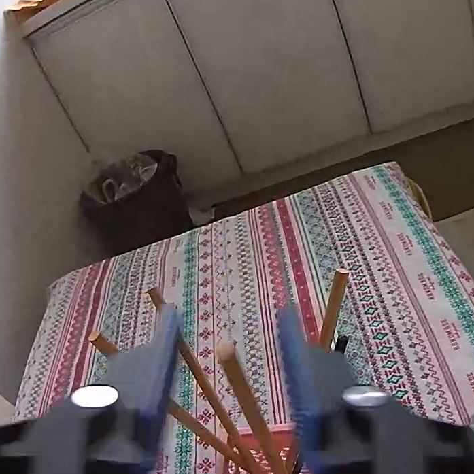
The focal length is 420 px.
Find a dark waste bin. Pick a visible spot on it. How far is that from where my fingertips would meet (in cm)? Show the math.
Where the fingertips would meet: at (235, 331), depth ≈ 12.9 cm
Dark waste bin: at (149, 215), depth ≈ 101.8 cm
Forward = object depth - fingertip depth = 101.8 - 12.9 = 88.9 cm
Right of the fingertips ≈ -20.3 cm
Down from the fingertips ≈ -3.7 cm
Distance = √(forward² + right² + down²) = √(88.9² + (-20.3)² + (-3.7)²) = 91.3 cm
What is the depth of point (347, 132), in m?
1.184
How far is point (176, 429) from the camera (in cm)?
40.0
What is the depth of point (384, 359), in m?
0.379
